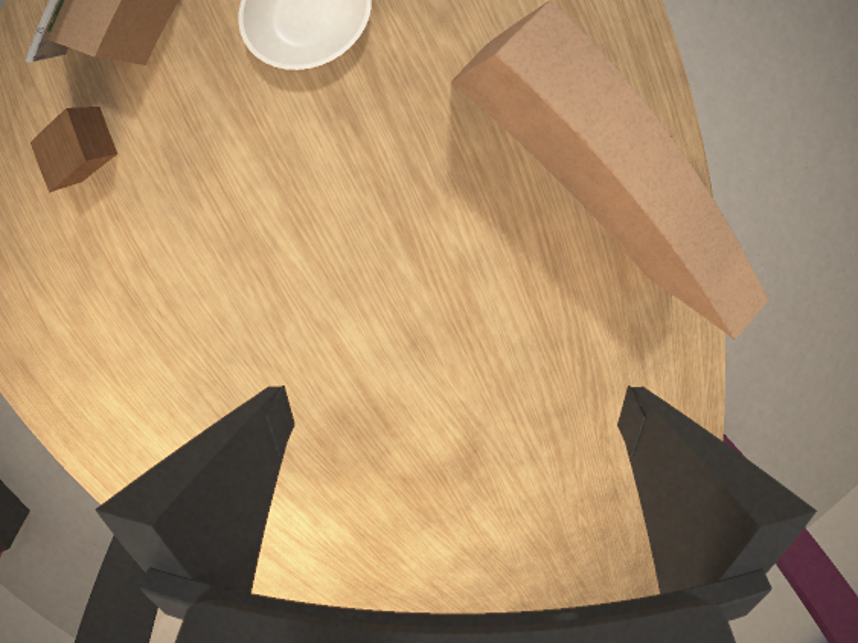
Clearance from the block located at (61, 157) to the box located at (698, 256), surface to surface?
24.3 cm.
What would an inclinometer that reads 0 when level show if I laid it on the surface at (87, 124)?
90 deg.
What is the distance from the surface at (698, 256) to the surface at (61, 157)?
39.8 cm.
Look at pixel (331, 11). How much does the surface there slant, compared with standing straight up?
90 deg.
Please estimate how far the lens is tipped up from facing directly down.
26 deg.
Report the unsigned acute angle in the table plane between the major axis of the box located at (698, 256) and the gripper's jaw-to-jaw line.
41 deg.
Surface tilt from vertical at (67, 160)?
89 deg.
